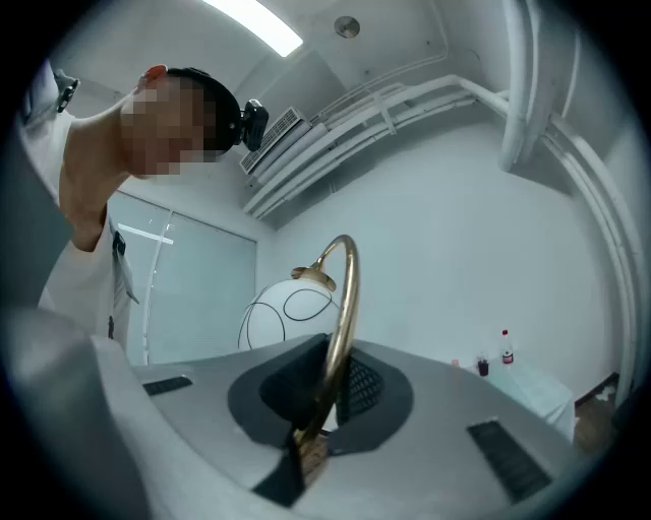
Relative to the camera, the surface at (335,141) sits at a depth of 137.9 cm.
The surface at (462,270) lies at a distance from the surface at (249,257) of about 220.8 cm.
The surface at (379,324) and the surface at (335,141) are 177.7 cm apart.
The camera sees the surface at (249,257) at a depth of 189.9 cm.
The surface at (363,235) appears at a camera distance of 138.7 cm.
Looking through the camera, the surface at (453,205) is about 95.7 cm away.
In camera coordinates, the surface at (462,270) has a depth of 83.1 cm.
In this image, the depth of the surface at (379,324) is roughly 107.3 cm.
